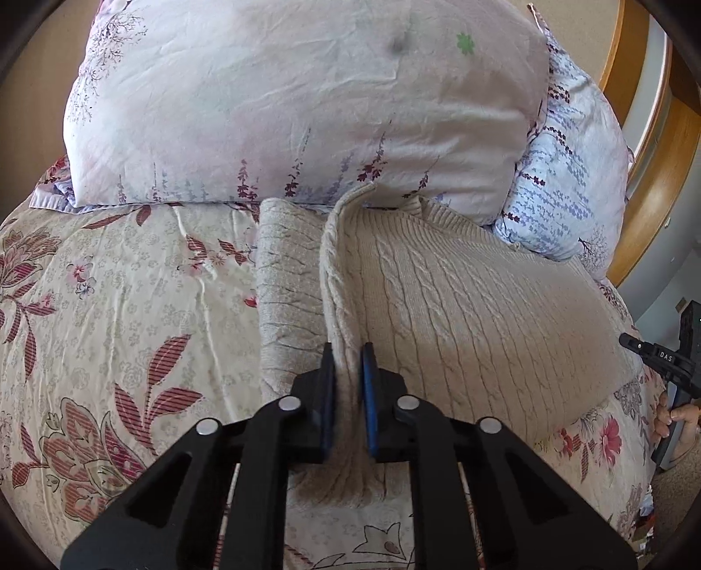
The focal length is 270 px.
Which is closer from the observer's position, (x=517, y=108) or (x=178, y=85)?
(x=178, y=85)

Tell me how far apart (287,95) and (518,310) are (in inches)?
9.41

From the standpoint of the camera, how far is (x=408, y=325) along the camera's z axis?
0.151 meters

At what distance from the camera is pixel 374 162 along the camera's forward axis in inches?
7.83

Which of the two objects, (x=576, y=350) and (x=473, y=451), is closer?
(x=473, y=451)

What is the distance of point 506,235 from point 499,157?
0.380 ft

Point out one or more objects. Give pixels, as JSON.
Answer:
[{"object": "floral bedspread", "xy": [110, 307]}, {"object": "cream cable-knit sweater", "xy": [460, 307]}]

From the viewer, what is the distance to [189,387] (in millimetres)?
110

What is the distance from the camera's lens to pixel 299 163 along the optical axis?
0.597ft

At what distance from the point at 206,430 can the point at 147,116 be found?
199 mm

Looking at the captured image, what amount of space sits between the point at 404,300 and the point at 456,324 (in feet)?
0.127

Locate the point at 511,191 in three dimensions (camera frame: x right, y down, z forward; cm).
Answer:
(22.5, -13.1, 30.8)

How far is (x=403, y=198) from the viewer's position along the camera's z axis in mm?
244

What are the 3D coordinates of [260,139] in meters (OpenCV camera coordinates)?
(-0.061, -0.101, 0.158)

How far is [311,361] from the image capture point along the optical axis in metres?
0.121

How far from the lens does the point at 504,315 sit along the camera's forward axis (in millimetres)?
182

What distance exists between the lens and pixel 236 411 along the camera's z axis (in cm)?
11.1
